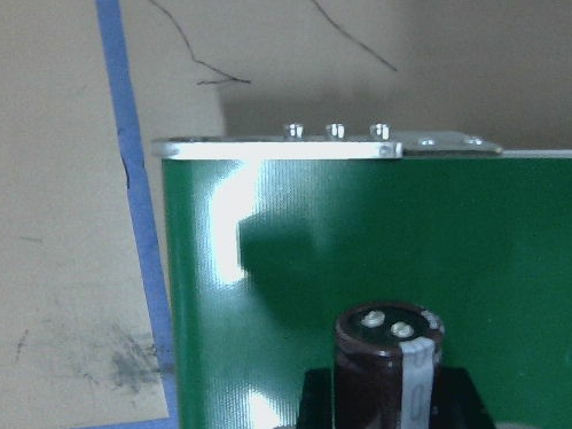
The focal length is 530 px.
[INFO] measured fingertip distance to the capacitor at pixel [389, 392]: 2.7 cm
